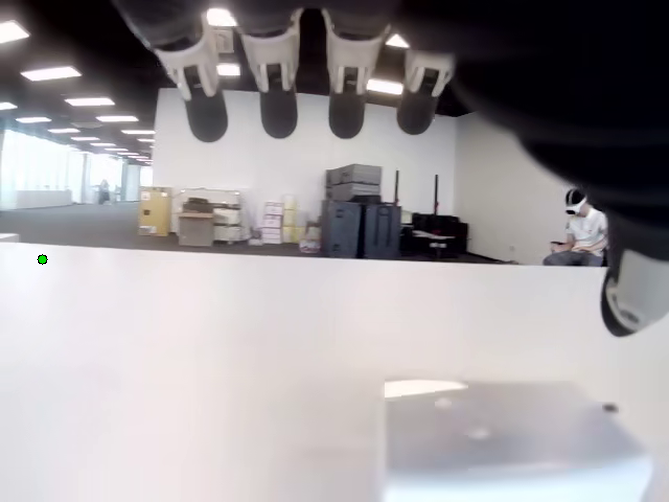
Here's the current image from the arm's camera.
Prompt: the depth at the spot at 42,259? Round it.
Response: 41 cm

